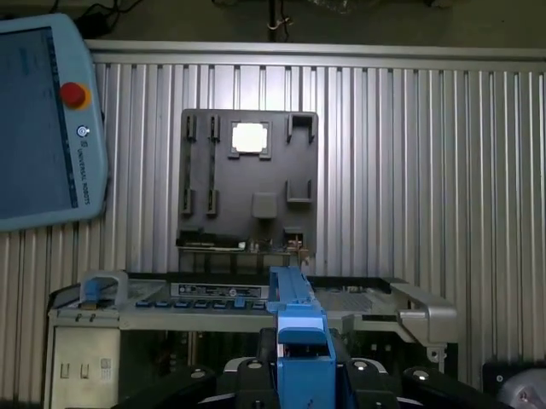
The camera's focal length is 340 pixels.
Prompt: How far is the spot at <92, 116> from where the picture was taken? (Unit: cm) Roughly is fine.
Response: Looks like 47 centimetres.

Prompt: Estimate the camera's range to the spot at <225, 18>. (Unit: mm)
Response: Around 1358 millimetres.

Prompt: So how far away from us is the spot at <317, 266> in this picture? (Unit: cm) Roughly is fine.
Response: About 50 centimetres.

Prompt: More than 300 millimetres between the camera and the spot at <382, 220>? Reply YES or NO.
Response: YES.

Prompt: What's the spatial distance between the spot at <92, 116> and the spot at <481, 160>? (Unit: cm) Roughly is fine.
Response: Just about 58 centimetres.

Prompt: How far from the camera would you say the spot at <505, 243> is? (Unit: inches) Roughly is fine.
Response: Maybe 20 inches.

